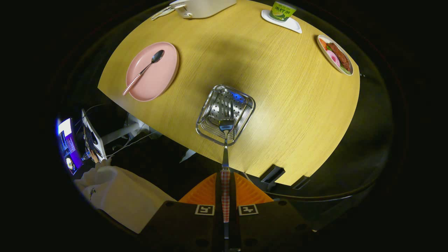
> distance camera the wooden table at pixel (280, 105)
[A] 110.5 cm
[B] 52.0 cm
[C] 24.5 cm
C
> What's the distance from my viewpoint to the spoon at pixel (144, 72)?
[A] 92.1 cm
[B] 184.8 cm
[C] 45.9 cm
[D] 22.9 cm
D
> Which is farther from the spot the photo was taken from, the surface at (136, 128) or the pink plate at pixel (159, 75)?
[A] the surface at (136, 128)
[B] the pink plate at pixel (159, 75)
A
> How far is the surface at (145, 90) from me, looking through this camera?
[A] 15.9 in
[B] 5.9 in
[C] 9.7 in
C
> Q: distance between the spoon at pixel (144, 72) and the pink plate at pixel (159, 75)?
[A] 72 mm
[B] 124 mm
A
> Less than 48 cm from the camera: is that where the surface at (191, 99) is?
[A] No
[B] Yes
B
